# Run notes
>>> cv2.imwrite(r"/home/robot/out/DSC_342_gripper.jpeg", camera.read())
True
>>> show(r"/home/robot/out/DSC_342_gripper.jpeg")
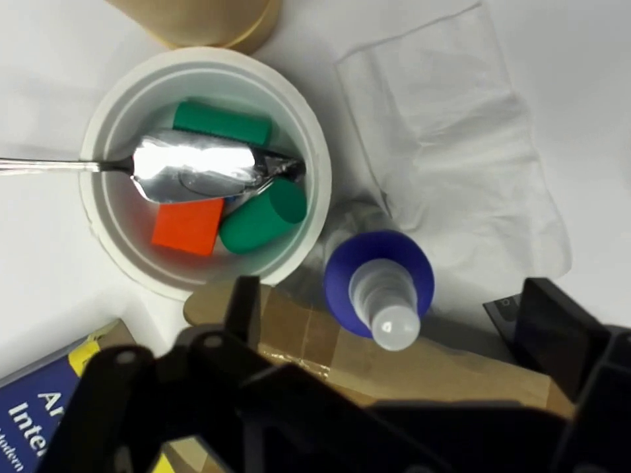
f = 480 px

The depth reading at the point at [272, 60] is 33.5 cm.
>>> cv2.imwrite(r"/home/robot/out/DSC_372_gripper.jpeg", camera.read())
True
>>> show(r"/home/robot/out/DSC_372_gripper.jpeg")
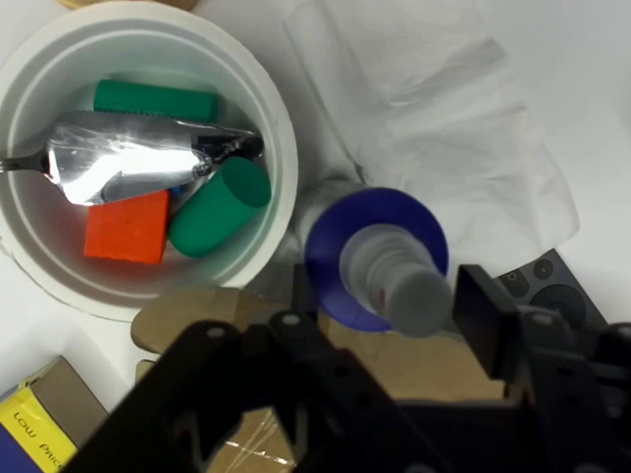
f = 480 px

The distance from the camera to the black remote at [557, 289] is 31.6 cm.
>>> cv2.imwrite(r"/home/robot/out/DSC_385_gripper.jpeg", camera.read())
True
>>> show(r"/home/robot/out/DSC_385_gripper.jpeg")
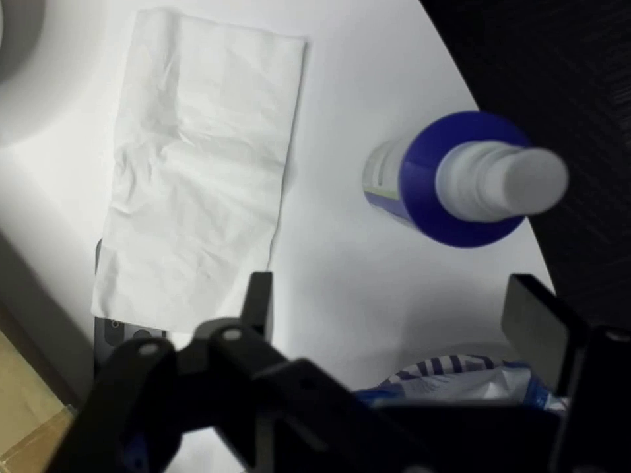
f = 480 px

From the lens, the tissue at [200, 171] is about 30.9 cm away.
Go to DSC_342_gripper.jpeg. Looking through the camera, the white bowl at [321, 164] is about 29.0 cm away.
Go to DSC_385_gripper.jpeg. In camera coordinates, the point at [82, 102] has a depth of 30.5 cm.
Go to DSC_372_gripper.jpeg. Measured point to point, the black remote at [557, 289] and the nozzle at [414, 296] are 23.8 cm apart.
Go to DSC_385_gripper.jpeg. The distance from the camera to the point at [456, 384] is 26.8 cm.
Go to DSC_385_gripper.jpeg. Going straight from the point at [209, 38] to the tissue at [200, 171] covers 8.3 cm.
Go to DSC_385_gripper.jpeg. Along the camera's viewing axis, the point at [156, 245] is 31.2 cm out.
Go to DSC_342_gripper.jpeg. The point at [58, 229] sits 35.8 cm from the camera.
